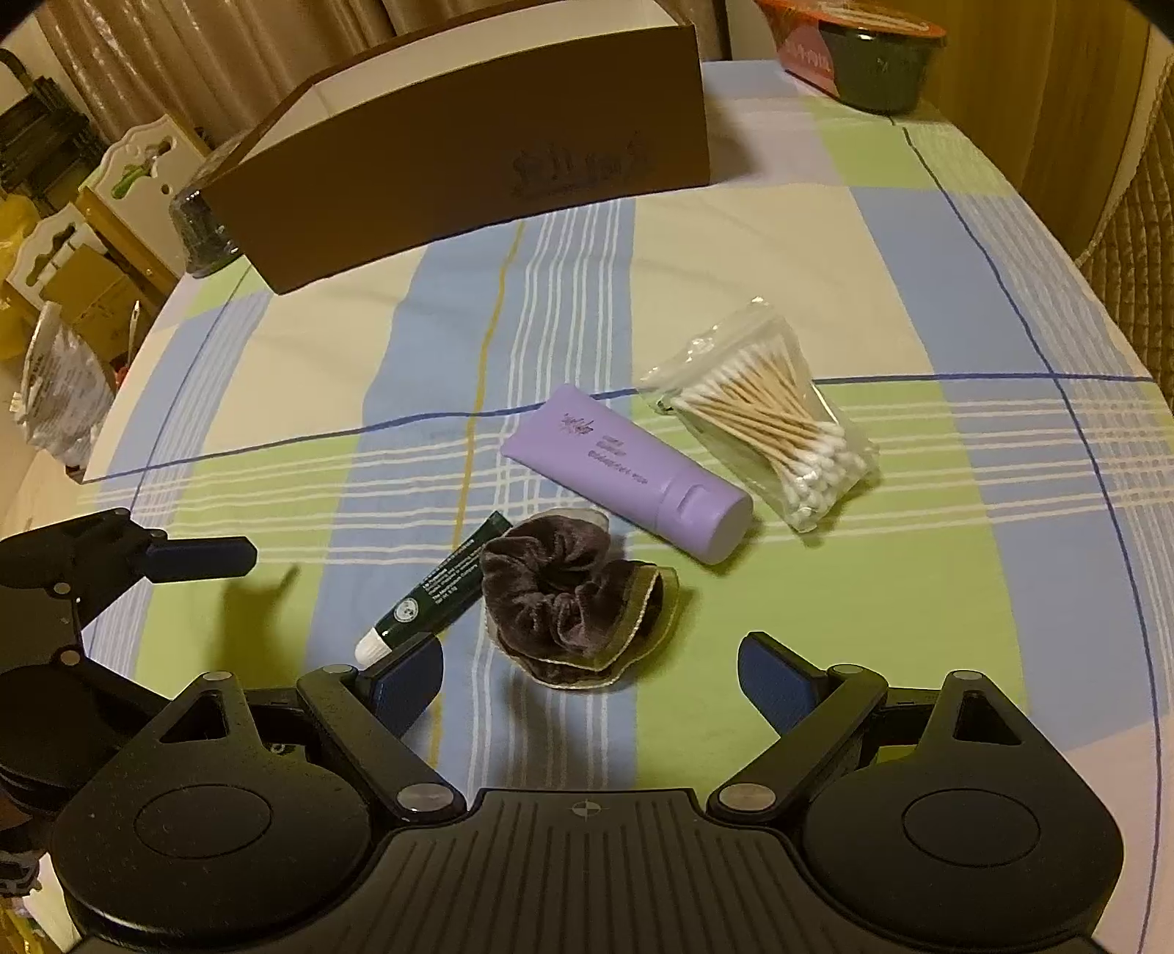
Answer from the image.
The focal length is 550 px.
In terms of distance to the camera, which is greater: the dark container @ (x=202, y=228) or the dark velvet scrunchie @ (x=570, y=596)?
dark container
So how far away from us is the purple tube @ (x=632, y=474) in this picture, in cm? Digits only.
19.0
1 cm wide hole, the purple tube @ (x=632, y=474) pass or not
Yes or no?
No
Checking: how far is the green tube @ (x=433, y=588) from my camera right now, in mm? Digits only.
199
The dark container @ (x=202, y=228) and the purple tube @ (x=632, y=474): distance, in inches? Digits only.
19.7
